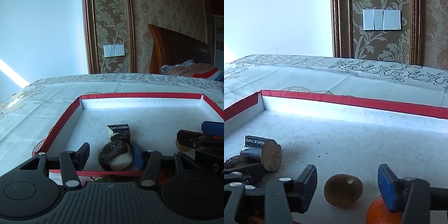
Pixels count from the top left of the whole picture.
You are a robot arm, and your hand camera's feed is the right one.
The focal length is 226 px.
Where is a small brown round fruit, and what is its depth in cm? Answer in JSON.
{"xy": [343, 191], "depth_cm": 17.3}
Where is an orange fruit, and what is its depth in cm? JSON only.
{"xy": [379, 215], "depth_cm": 12.5}
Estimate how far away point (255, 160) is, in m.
0.206
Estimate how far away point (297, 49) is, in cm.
91.0
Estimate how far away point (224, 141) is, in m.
0.272
